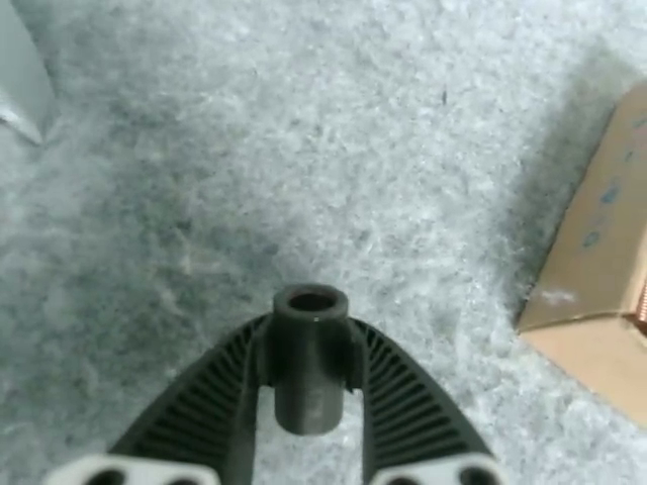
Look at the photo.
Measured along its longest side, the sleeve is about 1.5 inches.
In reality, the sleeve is 1.0 inches wide.
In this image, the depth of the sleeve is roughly 4.4 inches.
